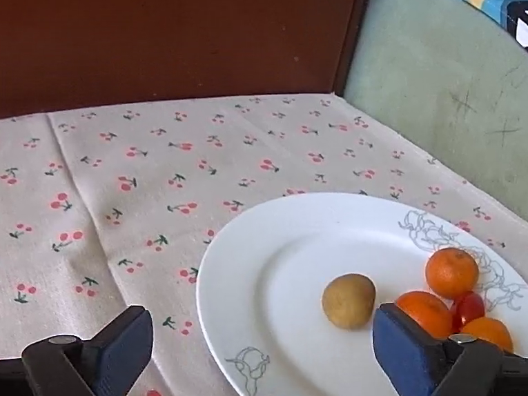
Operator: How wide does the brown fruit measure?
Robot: ~1 inch
